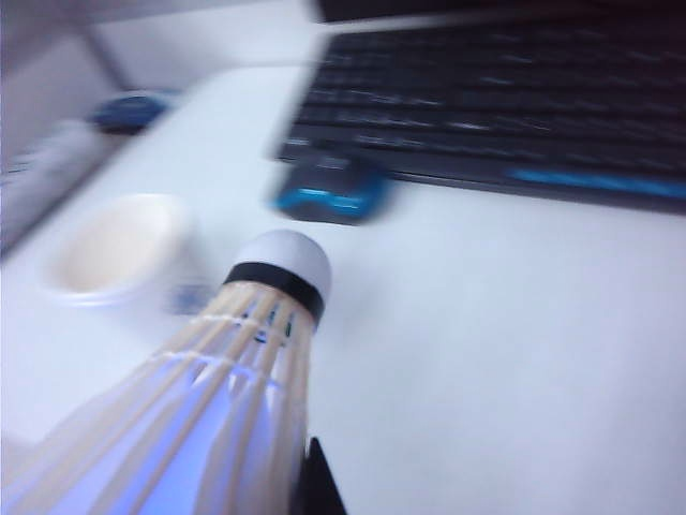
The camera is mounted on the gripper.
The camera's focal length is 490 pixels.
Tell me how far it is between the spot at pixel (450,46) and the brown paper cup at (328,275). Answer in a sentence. There isn't a brown paper cup in this view.
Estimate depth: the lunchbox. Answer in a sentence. I don't see the lunchbox anywhere in the frame.
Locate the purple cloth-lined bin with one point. This photo doesn't show any purple cloth-lined bin.
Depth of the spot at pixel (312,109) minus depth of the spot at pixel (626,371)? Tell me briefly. 20.6 cm behind.
